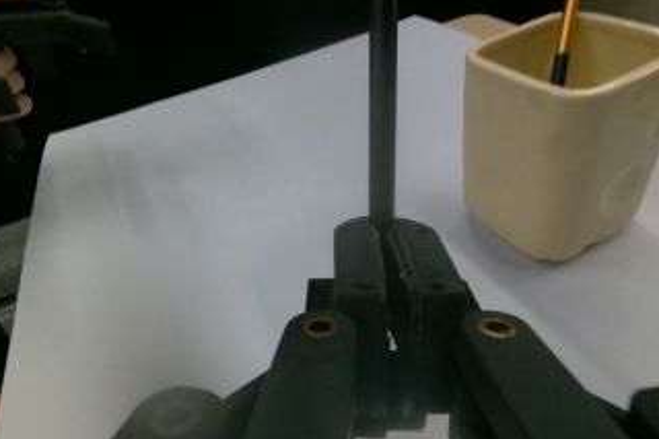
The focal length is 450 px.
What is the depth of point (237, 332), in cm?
26.2
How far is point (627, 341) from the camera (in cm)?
21.8
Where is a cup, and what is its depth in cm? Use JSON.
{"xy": [561, 141], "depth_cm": 20.1}
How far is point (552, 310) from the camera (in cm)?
23.8
